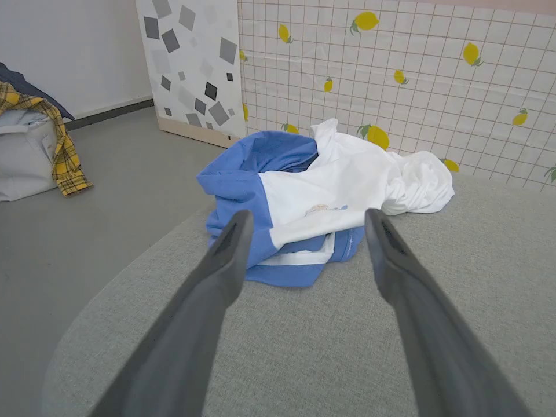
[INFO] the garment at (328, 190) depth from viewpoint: 31.7 centimetres.
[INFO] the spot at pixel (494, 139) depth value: 78.4 centimetres.
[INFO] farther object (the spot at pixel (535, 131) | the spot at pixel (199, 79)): The spot at pixel (199, 79).
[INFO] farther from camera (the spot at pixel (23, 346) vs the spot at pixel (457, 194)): The spot at pixel (23, 346).
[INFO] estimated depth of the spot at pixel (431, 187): 35.2 centimetres.
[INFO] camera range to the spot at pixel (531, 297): 24.2 centimetres.
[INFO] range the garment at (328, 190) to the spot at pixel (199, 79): 109.5 centimetres.
